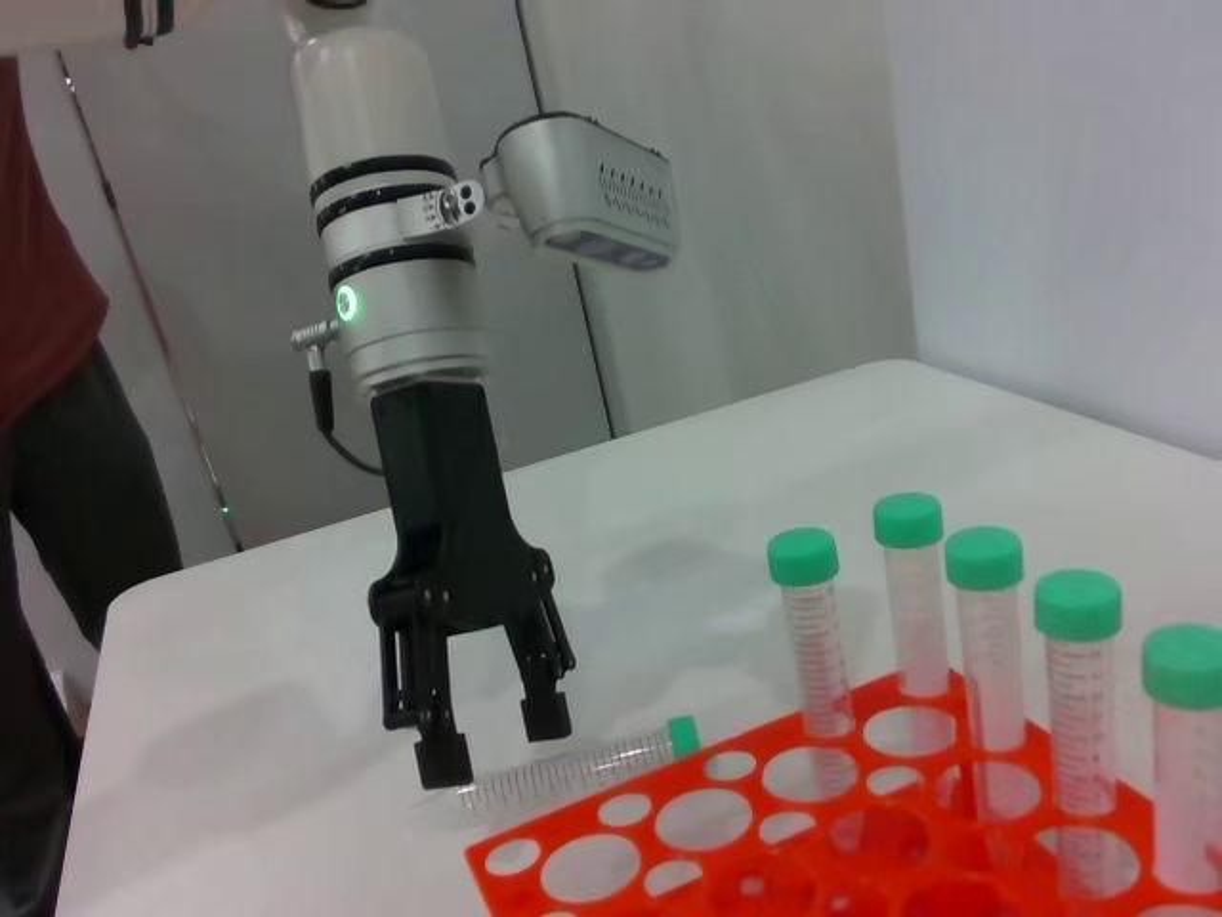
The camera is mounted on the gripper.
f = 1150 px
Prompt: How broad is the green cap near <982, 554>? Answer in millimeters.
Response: Somewhere near 20 millimeters.

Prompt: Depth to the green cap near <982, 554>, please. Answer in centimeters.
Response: 32.5 centimeters or so.

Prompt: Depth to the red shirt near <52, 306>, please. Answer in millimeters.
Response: Close to 1206 millimeters.

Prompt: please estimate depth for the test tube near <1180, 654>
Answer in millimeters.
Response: Estimated at 264 millimeters.

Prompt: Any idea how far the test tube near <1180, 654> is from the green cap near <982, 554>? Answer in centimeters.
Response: That's roughly 6.8 centimeters.

